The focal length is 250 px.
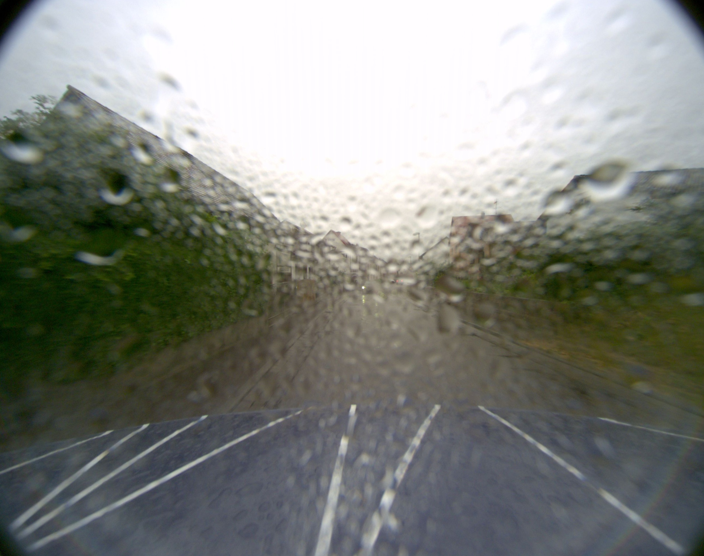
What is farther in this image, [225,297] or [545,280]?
[545,280]

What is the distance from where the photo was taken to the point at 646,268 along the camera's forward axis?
6.18 metres

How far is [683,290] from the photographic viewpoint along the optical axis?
6.22 meters

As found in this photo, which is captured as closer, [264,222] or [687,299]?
[687,299]

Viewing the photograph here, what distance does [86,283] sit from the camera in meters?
2.65

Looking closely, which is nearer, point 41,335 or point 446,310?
point 41,335

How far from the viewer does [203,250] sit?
17.1ft

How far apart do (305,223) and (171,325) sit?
26.0m

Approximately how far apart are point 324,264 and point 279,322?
22.2 m

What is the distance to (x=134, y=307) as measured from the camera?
3180 millimetres

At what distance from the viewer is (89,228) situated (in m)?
3.10

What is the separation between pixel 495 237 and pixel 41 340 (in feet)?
106

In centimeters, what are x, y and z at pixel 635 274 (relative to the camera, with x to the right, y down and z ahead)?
(724, -9, 629)

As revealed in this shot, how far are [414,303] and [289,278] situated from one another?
31.7 feet

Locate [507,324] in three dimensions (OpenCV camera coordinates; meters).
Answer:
(5.45, 1.63, 8.66)

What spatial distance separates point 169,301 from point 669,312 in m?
10.1

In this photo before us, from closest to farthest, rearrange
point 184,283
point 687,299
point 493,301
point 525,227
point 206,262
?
1. point 184,283
2. point 206,262
3. point 687,299
4. point 493,301
5. point 525,227

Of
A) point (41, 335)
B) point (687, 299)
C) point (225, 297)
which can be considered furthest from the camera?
point (687, 299)

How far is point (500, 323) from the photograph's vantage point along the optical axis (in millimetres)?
9047

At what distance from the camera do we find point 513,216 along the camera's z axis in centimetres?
4325

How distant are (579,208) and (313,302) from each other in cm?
1856

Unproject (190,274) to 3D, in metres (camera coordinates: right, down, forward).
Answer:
(-2.67, -0.05, 4.15)

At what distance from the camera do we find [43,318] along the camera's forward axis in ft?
8.38
